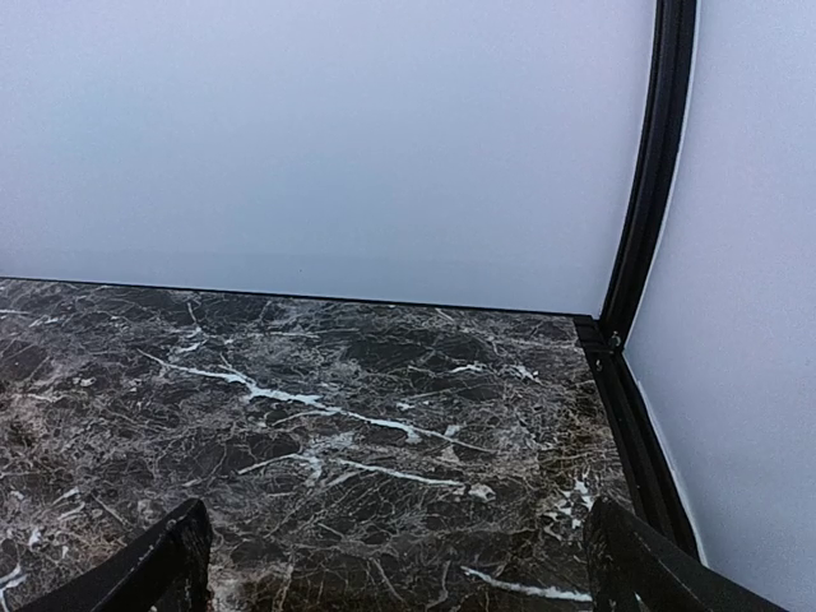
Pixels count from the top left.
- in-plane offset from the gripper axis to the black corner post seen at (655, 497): 7.1 in to the right / 5.6 in down
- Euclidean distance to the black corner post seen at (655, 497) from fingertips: 10.0 in
